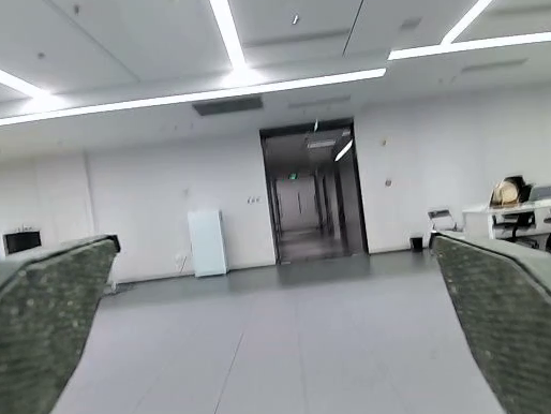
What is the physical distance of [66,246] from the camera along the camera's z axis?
8.5 cm

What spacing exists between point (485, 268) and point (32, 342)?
10.6 centimetres

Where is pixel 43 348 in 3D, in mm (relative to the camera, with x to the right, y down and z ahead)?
(-54, 33, 77)

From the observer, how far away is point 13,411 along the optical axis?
2.79 inches

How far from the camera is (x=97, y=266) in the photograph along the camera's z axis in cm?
9.2

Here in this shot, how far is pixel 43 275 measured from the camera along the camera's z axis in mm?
76

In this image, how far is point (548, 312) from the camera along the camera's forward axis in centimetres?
6.1

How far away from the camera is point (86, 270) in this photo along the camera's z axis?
0.088 metres

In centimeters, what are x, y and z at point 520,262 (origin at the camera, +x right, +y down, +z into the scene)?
(5.2, 1.2, 6.6)

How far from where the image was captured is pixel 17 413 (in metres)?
0.072

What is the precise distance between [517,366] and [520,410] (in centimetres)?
1.1

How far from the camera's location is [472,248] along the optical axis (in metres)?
0.077

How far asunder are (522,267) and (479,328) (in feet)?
0.067

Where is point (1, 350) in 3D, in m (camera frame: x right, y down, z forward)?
(-0.057, 0.030, 0.068)

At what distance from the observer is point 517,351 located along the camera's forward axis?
67mm
